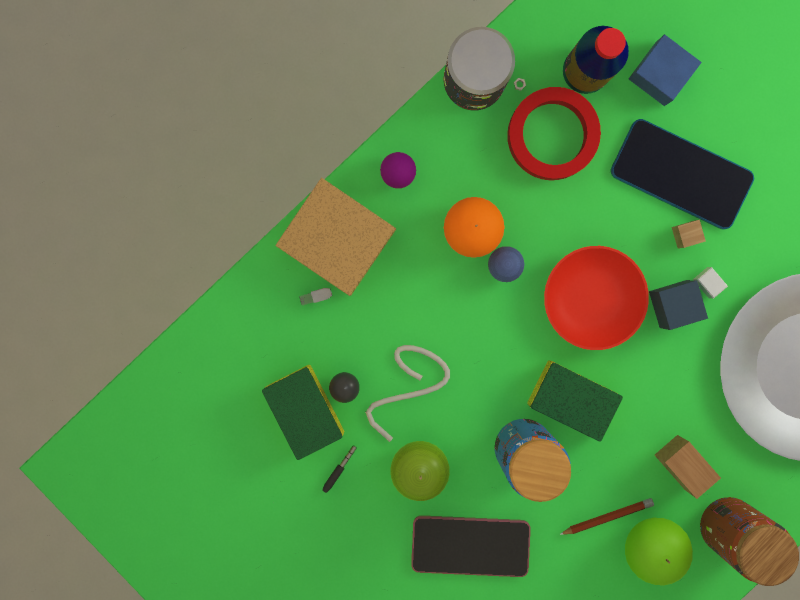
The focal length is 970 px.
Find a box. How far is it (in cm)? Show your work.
Location: (335, 237)
Edges: (298, 211), (373, 262)
Span in the image = sqrt((373 - 298)**2 + (262 - 211)**2) = 91 px
Physical span ~ 10.6 cm
Depth = focal length * physical span / span in the image = 970 * 10.6 / 91 = 113.0 cm
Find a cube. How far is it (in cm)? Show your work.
Location: (678, 304)
Edges: (655, 311), (701, 297)
Span in the image = sqrt((701 - 655)**2 + (311 - 297)**2) = 48 px
Physical span ~ 5.4 cm
Depth = focal length * physical span / span in the image = 970 * 5.4 / 48 = 109.1 cm
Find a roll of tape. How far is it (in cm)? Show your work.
Location: (570, 103)
Edges: (521, 167), (587, 100)
Span in the image = sqrt((587 - 521)**2 + (167 - 100)**2) = 94 px
Physical span ~ 11.0 cm
Depth = focal length * physical span / span in the image = 970 * 11.0 / 94 = 113.5 cm
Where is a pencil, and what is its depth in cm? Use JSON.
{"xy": [609, 516], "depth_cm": 117.3}
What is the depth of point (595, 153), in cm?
114.8
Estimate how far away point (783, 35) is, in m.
1.169
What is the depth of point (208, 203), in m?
2.108
